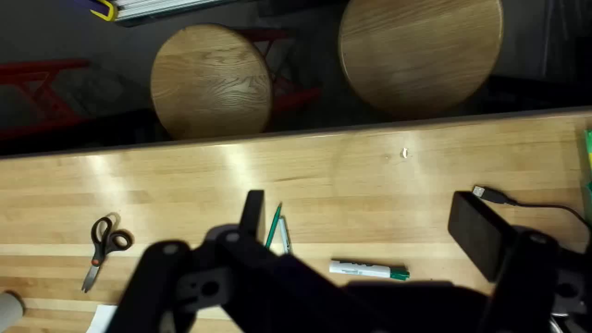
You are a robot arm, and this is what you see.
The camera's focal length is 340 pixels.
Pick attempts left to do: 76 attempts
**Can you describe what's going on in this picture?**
A light wooden tabletop is seen from above, with scissors, a marker and a black cable lying on it. Two round wooden seats stand beyond the far edge over a dark floor. The dark shapes of a gripper reach in from the bottom of the view.

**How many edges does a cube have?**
A cube has twelve edges.

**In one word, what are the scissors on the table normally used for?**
Cutting

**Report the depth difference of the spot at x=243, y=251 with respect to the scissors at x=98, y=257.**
-525 mm

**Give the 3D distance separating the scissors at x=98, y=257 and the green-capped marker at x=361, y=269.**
481 mm

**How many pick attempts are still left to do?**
There are 76 attempts left to do.

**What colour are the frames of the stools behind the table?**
The visible stool frames are red.

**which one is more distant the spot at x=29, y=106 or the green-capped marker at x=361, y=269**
the spot at x=29, y=106

